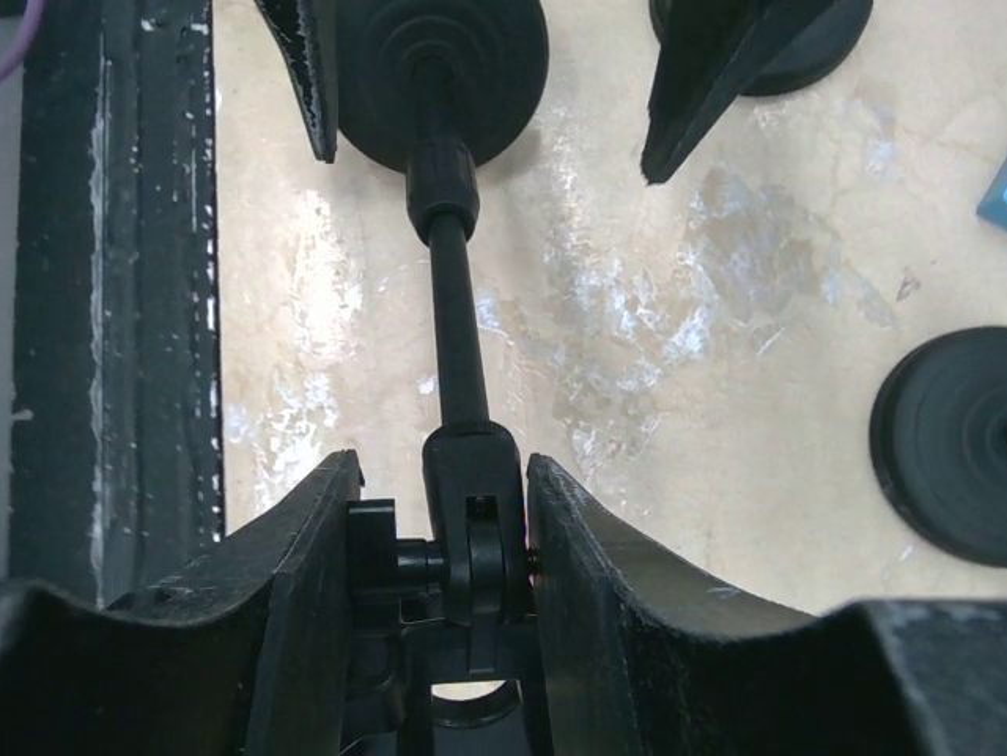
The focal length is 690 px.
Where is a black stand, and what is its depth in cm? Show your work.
Pixel: (987, 421)
Opposite edges: (988, 328), (988, 563)
Size in pixels = 563 - 328 = 235 px
Actual size ≈ 10.6 cm
Depth = focal length * actual size / size in pixels = 690 * 10.6 / 235 = 31.1 cm
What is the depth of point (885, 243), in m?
0.334
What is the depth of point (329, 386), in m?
0.352
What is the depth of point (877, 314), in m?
0.330
